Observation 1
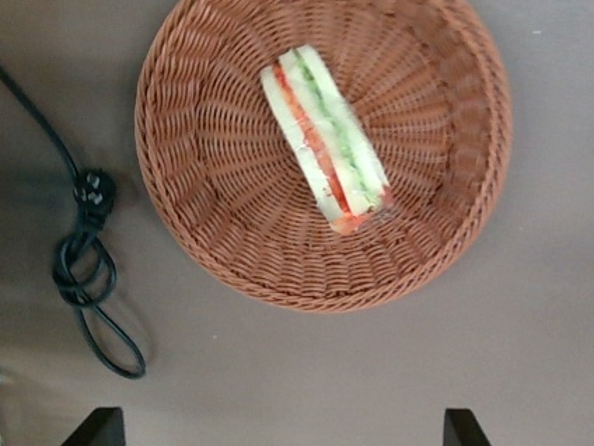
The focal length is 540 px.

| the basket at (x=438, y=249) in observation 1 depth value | 44.8 centimetres |
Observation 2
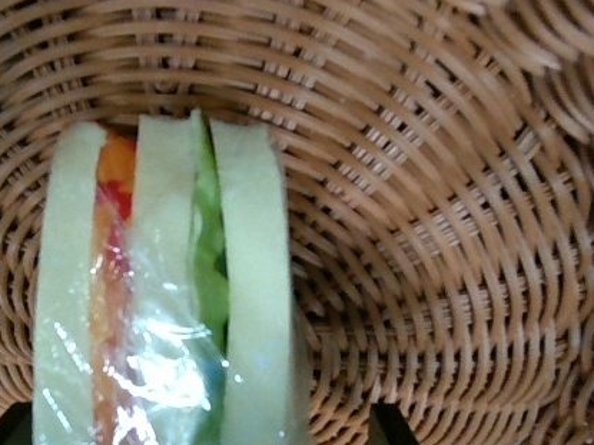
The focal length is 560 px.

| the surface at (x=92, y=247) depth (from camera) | 10.5 centimetres |
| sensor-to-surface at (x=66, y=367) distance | 10.0 centimetres |
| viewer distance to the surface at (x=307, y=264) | 14.5 centimetres |
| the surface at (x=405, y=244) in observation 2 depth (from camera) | 14.4 centimetres |
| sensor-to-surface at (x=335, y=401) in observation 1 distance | 57.5 centimetres |
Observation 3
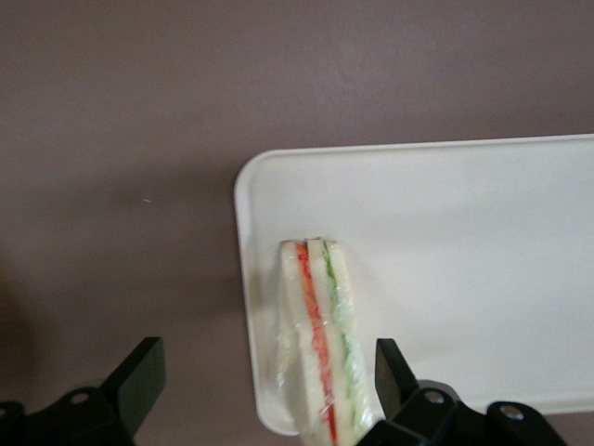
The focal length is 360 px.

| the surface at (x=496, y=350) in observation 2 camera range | 15.8 centimetres |
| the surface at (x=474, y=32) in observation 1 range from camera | 38.5 centimetres |
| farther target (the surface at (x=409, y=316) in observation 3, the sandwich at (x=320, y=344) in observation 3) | The surface at (x=409, y=316) in observation 3 |
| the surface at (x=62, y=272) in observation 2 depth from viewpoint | 10.4 centimetres |
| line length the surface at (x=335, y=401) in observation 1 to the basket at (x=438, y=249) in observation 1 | 22.4 centimetres |
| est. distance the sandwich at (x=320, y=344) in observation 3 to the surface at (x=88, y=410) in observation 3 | 16.9 centimetres |
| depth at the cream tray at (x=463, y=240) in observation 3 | 31.0 centimetres |
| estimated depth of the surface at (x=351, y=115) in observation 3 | 27.7 centimetres |
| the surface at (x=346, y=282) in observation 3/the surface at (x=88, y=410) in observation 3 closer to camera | The surface at (x=88, y=410) in observation 3 |
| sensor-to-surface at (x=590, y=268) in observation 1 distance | 49.6 centimetres |
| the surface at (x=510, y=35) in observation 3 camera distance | 26.9 centimetres |
